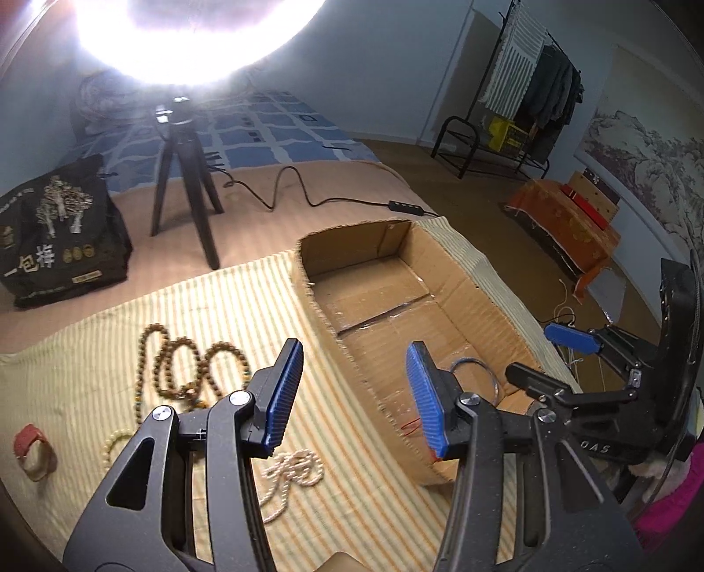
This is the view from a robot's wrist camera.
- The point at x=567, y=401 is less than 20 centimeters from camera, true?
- Yes
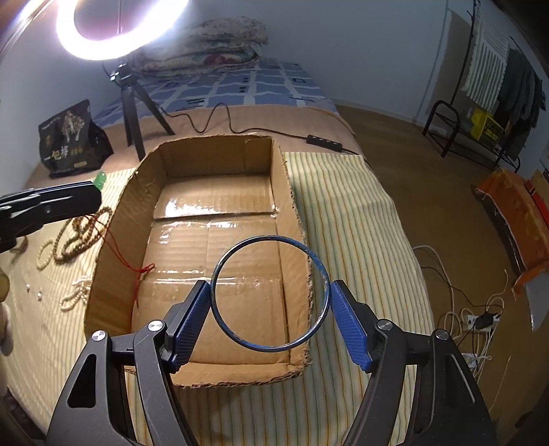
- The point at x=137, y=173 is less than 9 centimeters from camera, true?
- No
